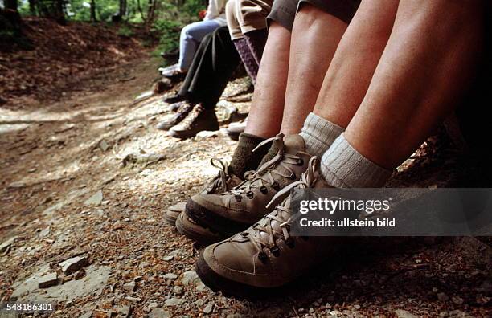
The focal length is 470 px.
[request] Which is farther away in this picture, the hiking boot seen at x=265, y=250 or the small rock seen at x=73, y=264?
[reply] The more distant is the small rock.
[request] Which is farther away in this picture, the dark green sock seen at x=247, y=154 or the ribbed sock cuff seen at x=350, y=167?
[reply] The more distant is the dark green sock.
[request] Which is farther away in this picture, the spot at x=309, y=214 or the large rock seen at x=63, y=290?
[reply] The more distant is the large rock seen at x=63, y=290.
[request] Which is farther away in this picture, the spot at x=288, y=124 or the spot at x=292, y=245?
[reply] The more distant is the spot at x=288, y=124.
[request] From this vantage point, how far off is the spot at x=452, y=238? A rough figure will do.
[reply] Somewhere near 79 cm.
